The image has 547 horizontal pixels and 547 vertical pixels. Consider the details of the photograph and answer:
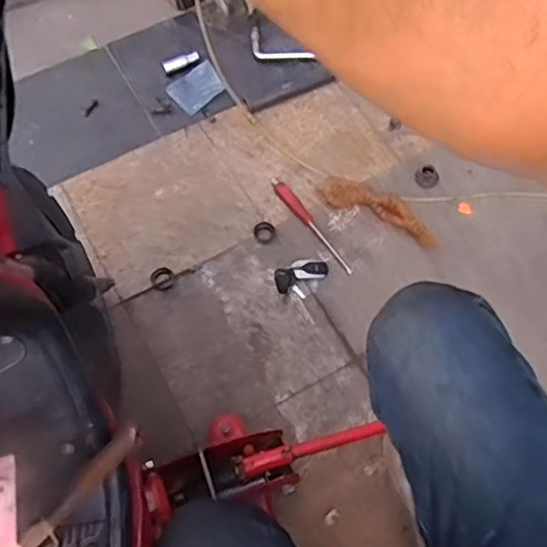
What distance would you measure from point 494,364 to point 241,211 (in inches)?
28.65

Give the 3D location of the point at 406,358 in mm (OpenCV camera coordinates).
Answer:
(117, 76, 551)

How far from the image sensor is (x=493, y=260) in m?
1.097

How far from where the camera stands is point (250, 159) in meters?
1.265

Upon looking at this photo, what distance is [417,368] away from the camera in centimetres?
54.8

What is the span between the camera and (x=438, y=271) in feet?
3.779

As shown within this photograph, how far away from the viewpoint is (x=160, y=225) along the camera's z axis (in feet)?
3.945

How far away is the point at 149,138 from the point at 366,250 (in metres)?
0.514

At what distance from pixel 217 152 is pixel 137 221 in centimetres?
21.2

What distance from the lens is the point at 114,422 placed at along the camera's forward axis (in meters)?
0.635

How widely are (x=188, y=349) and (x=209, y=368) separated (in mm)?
50

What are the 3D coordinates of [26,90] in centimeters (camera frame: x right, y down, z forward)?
(-50.5, -37.2, 133.4)

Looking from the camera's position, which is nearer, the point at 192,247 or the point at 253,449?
the point at 253,449

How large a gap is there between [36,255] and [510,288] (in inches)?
30.76

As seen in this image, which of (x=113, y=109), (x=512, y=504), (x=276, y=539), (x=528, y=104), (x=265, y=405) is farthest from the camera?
(x=113, y=109)

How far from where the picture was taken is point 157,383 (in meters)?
1.058

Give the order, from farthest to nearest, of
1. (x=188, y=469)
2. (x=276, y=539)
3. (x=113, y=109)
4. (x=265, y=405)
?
(x=113, y=109) → (x=265, y=405) → (x=188, y=469) → (x=276, y=539)

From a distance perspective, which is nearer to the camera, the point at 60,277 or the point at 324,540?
the point at 60,277

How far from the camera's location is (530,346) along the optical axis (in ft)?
3.567

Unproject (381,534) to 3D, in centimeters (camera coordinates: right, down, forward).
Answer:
(16.3, 39.4, 93.3)

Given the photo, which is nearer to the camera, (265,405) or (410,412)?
(410,412)

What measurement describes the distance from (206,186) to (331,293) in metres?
0.328

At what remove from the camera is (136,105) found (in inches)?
52.52
